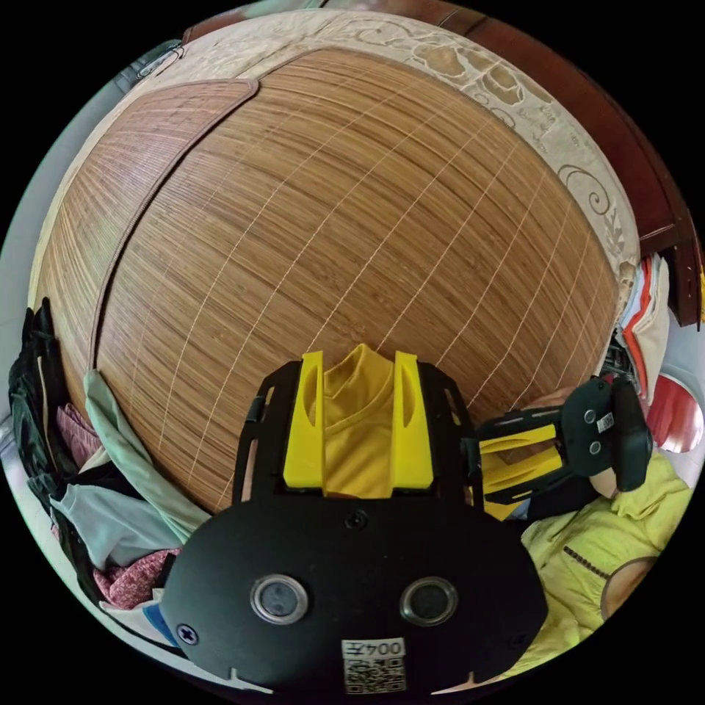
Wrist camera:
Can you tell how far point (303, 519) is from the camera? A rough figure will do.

5 cm.

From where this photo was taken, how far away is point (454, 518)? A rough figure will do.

4 cm.

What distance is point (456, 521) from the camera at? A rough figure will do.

4 cm.

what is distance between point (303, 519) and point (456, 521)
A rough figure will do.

4 cm.

